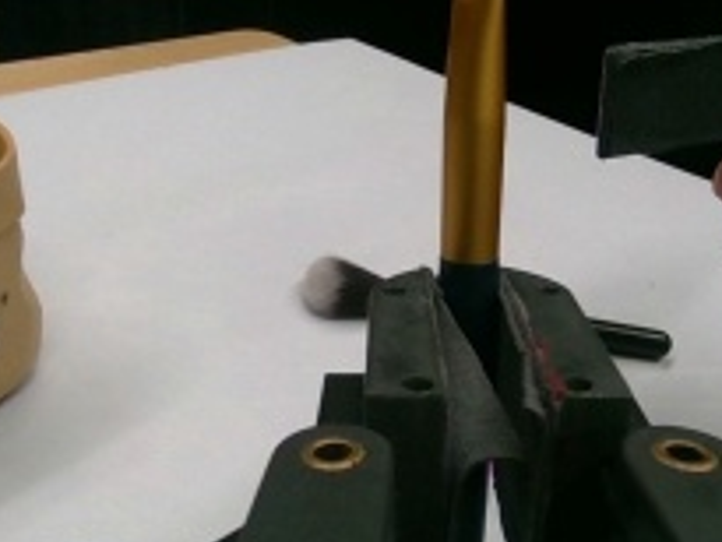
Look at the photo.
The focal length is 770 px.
3D distance between pixel <424, 234> and pixel <470, 58>: 30.0 centimetres
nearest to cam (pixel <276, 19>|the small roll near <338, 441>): no small roll visible
pixel <272, 279> depth (from camera): 32.2 centimetres
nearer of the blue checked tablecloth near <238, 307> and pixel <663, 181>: blue checked tablecloth not found
